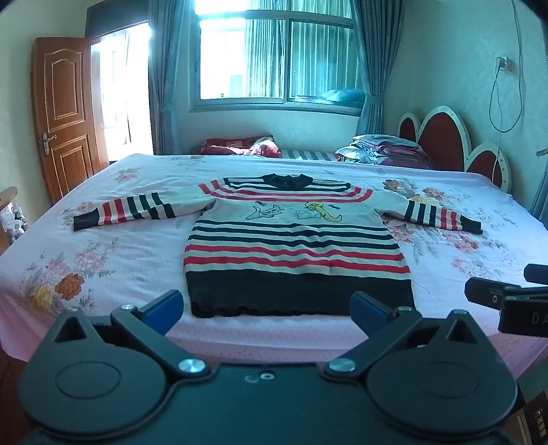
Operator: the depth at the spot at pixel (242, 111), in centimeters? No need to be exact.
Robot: approx. 218 cm
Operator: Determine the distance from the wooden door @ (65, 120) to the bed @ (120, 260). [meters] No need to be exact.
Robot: approx. 2.36 m
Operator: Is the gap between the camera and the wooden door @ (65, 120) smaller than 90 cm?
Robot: no
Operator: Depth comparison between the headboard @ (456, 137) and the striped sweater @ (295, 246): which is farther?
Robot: the headboard
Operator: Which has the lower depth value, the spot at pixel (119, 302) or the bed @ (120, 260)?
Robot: the spot at pixel (119, 302)
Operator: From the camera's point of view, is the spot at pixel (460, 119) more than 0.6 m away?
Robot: yes
